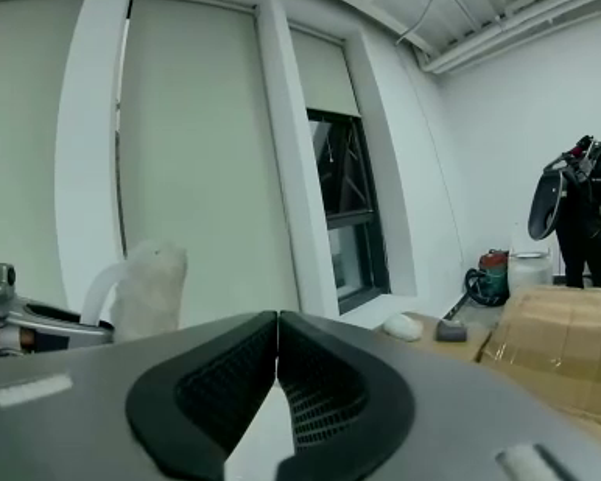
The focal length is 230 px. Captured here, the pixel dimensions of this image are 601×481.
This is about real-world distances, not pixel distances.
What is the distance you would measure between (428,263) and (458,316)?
788 millimetres

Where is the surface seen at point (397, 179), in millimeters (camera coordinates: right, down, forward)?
(701, -417, 1588)

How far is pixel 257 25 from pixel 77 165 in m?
1.36

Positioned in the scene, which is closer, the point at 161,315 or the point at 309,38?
the point at 161,315

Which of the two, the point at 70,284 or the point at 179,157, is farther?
the point at 179,157

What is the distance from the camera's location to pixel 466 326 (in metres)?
0.92

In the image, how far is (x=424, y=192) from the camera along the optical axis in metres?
1.76

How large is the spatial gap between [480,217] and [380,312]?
1740 mm

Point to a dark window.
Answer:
(346, 201)

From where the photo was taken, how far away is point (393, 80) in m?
1.65

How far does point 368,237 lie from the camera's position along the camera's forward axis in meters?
1.89

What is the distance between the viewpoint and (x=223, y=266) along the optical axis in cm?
106.0

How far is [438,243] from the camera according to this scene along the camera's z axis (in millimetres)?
1872

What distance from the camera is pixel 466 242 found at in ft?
7.48

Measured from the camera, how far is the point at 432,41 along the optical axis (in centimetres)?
191.5

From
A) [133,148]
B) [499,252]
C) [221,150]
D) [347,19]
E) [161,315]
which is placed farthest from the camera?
[499,252]

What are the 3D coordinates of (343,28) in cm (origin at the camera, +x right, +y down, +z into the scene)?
(38.9, -170.1, 145.2)

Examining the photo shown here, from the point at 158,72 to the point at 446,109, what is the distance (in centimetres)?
289.9
